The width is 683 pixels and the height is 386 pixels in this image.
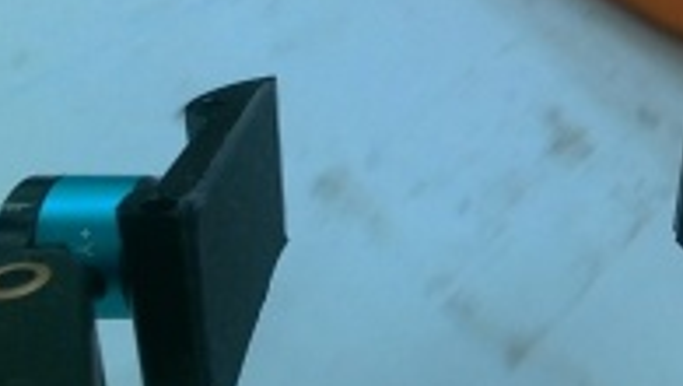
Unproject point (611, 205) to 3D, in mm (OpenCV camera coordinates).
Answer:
(79, 4, 217)

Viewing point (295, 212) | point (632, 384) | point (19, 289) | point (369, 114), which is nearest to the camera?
point (19, 289)

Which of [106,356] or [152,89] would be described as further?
[152,89]

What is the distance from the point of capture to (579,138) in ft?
0.763

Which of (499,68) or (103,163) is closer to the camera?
(103,163)

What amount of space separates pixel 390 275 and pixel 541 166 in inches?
2.39

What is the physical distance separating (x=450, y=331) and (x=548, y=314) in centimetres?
2.7

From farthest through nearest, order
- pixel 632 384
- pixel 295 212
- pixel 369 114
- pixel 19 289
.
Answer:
pixel 369 114 > pixel 295 212 > pixel 632 384 > pixel 19 289

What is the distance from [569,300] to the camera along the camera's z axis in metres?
0.197

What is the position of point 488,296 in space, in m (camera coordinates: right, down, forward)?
(0.039, 0.027, 0.197)

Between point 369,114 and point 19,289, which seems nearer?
point 19,289

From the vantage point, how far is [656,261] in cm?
20.5

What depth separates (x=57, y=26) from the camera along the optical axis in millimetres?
255

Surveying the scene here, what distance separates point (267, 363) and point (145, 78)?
104 mm

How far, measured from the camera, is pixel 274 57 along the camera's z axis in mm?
250

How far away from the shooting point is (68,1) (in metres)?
0.263

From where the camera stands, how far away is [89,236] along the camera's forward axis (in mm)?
84

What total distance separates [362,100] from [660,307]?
10.7 centimetres

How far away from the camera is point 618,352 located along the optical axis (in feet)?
0.616

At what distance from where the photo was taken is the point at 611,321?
0.635 feet

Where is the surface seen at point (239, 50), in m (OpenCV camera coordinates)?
(-0.033, -0.047, 0.252)

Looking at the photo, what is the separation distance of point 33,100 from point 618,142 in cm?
17.9

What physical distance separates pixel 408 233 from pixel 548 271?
0.128 feet
